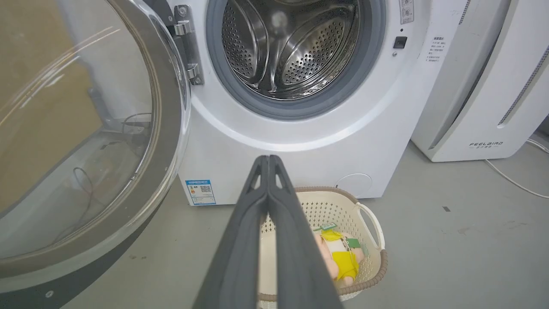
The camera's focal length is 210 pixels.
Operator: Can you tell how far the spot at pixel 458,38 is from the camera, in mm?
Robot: 640 millimetres
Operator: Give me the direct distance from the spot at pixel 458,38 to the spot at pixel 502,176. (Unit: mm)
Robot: 551 millimetres
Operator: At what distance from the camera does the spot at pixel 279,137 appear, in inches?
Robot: 20.4 inches
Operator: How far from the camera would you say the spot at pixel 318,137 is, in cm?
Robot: 52.1 centimetres
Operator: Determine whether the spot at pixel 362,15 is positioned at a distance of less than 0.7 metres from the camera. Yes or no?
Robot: yes
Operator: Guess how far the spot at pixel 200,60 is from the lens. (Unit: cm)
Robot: 40.6 centimetres
